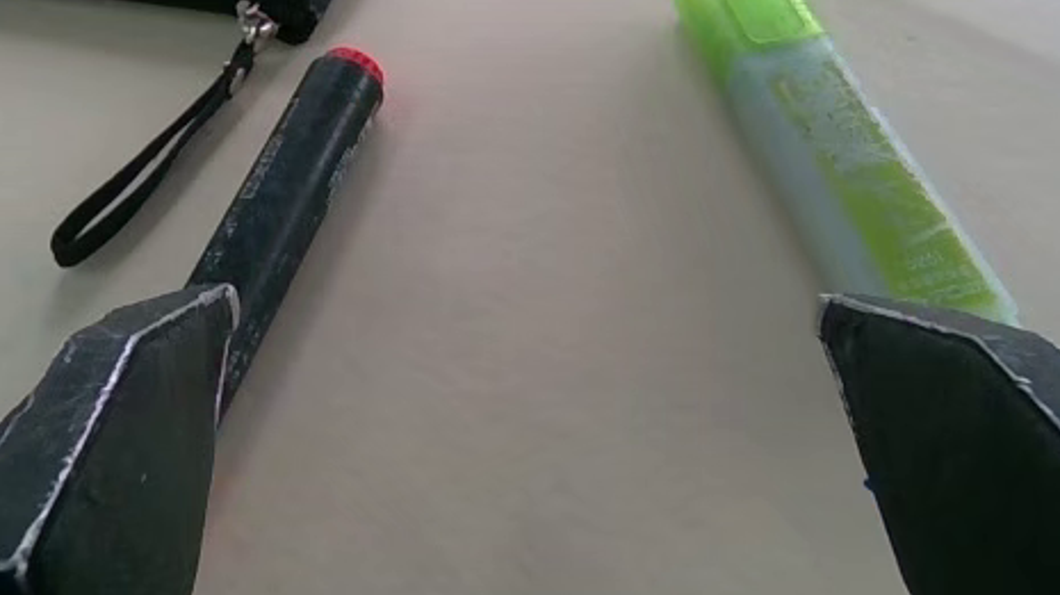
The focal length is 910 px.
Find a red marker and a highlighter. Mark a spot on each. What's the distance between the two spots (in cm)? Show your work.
Red marker: pixel (290, 194), depth ≈ 17.4 cm
Highlighter: pixel (837, 137), depth ≈ 16.3 cm
Difference in the image plane ≈ 10.2 cm
Depth difference = 17.4 - 16.3 = 1.1 cm
Total distance = sqrt(difference in the image plane^2 + depth difference^2) = sqrt(10.2^2 + 1.1^2) = 10.3 cm
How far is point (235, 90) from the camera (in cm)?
20.8
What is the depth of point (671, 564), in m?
0.131
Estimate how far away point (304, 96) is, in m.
0.189
